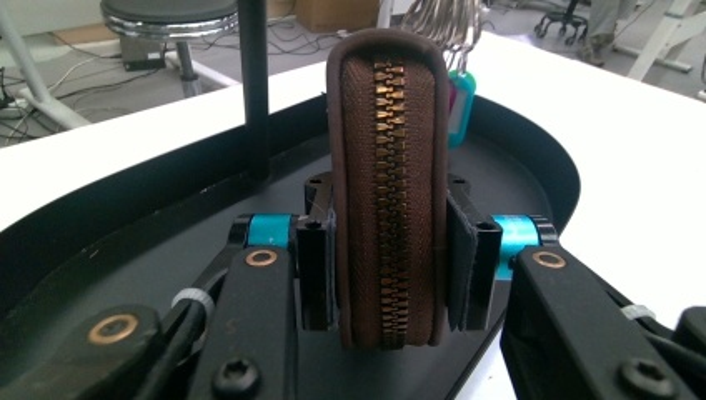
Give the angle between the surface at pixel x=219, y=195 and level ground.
13°
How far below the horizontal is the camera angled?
41°
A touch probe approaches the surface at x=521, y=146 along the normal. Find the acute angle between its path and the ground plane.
13°
